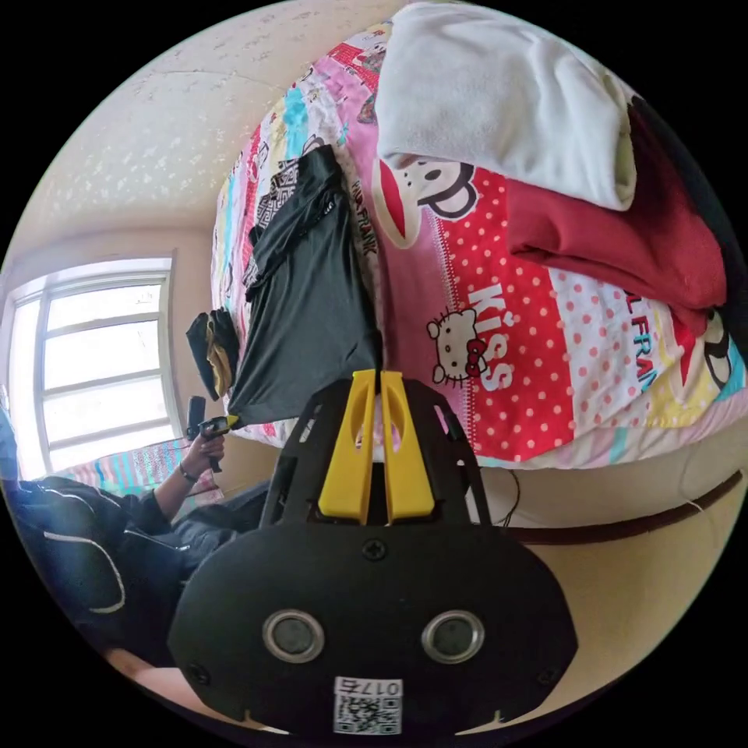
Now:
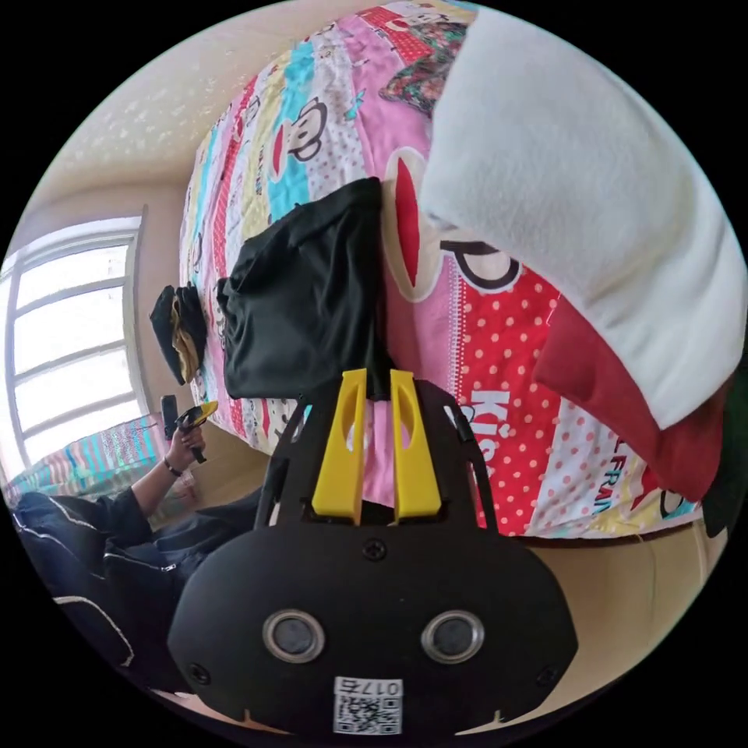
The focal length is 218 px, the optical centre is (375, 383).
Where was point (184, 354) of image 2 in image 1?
[218, 367]
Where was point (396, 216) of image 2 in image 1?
[384, 197]
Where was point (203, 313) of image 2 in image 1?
[236, 329]
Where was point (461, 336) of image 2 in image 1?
[447, 256]
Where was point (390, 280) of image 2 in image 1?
[387, 240]
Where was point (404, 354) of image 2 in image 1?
[407, 290]
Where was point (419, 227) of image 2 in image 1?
[401, 197]
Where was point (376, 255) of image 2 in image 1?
[374, 227]
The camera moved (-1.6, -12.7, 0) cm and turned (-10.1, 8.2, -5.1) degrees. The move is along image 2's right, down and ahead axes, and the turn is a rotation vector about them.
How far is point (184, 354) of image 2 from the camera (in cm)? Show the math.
Same point in image 1: (218, 367)
Lens distortion: too large to triangulate
Depth ~ 60.0 cm
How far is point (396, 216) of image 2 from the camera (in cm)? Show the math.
Same point in image 1: (384, 197)
Lens distortion: too large to triangulate
Depth ~ 20.2 cm
